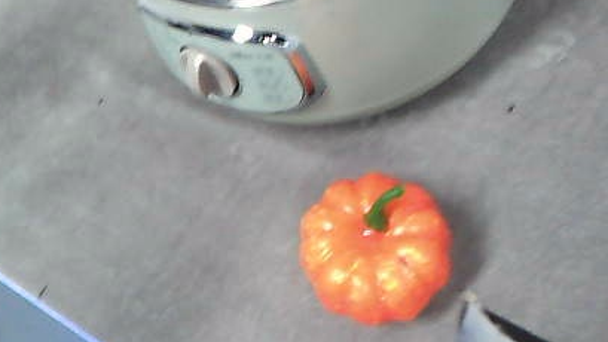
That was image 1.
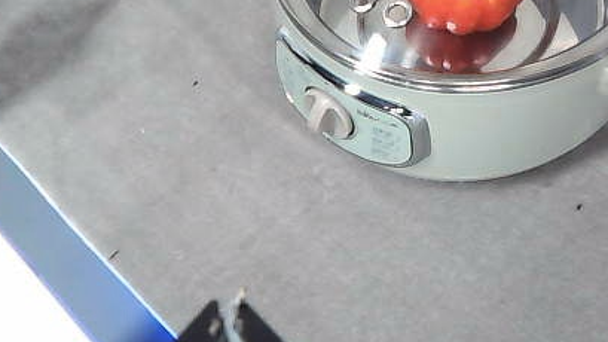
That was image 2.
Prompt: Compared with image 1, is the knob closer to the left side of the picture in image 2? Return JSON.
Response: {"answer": "no"}

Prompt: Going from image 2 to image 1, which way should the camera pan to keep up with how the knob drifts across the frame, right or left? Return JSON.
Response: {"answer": "left"}

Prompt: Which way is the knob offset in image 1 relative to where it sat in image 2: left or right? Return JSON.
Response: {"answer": "left"}

